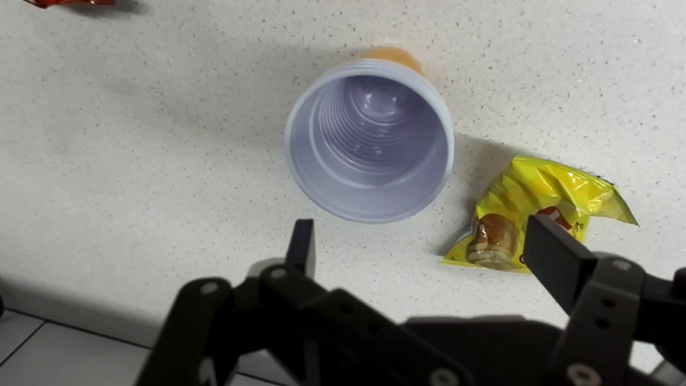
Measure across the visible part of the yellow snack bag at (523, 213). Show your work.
Physical size ≈ 13.8 cm
Edges: (453, 245), (601, 179)
Apparent size = √((601 - 453)² + (245 - 179)²) = 162 px
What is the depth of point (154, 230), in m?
0.458
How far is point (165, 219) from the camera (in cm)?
44.5
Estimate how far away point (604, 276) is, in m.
0.109
